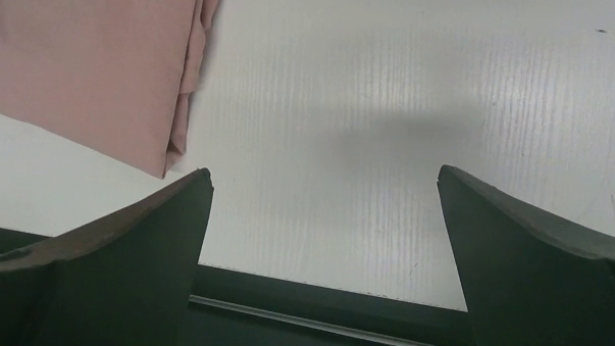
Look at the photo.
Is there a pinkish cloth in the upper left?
Yes, there is.
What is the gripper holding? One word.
Nothing
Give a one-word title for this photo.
Tabletop
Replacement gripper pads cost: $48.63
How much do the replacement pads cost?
The replacement gripper pads cost $48.63.
